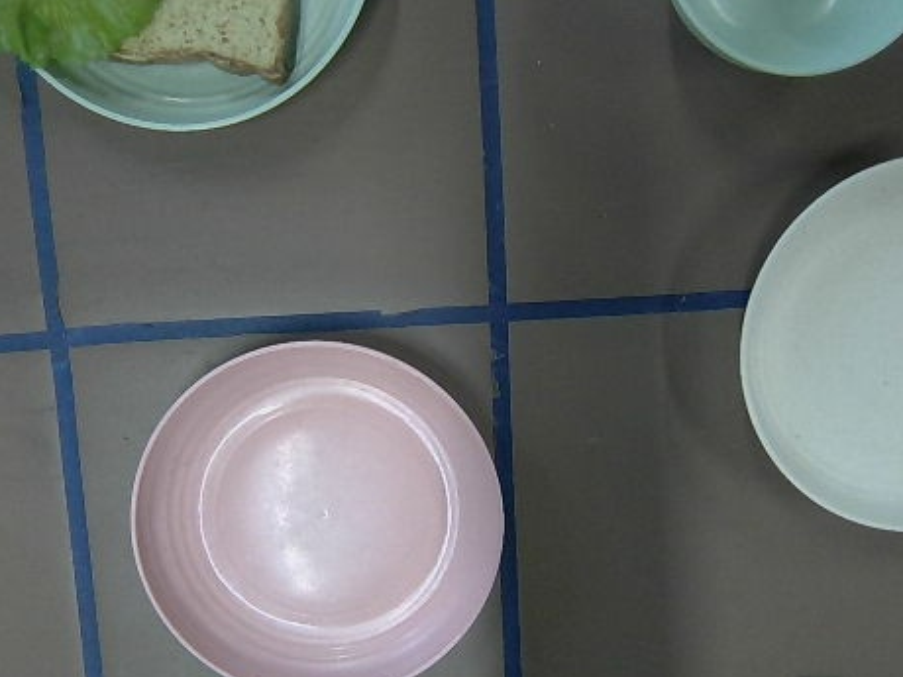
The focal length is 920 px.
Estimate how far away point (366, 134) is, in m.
0.487
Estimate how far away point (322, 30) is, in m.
0.469
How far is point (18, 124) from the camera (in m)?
0.483
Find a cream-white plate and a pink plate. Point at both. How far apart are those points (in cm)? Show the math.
Cream-white plate: pixel (902, 350), depth ≈ 50.0 cm
Pink plate: pixel (318, 513), depth ≈ 52.4 cm
Offset across the image ≈ 33.4 cm
Depth offset = 52.4 - 50.0 = 2.4 cm
Straight-line distance = √(offset across the image² + depth offset²) = √(33.4² + 2.4²) = 33.5 cm
